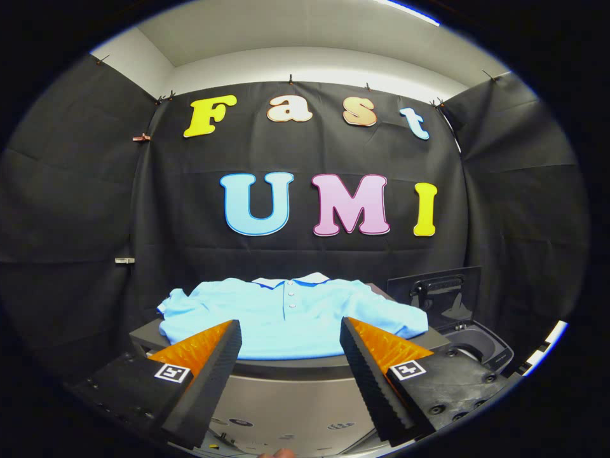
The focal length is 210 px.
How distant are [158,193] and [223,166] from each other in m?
0.365

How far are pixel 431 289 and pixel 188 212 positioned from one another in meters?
1.008

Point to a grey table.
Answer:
(286, 367)

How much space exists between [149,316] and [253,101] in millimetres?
1410

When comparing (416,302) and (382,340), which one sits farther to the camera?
(416,302)

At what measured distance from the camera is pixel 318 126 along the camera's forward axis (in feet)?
3.071

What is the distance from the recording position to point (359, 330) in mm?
116

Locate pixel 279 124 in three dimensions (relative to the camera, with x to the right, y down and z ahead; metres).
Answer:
(-0.116, -0.604, 0.919)

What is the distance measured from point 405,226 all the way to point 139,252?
4.261 ft

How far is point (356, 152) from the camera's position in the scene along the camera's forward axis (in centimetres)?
94.2

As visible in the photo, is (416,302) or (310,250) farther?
(310,250)

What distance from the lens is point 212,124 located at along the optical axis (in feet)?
2.864

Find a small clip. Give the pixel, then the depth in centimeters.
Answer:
(124, 260), 69.3 centimeters

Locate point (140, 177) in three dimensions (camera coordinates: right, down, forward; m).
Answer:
(-0.823, -0.316, 0.778)

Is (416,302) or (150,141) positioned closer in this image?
(416,302)

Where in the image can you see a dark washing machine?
[477,350]

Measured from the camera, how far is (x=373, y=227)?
3.037ft

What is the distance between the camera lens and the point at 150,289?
2.523ft

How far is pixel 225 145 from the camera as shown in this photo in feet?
2.886

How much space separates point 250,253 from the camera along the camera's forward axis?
2.902 feet

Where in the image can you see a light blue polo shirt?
(290, 315)
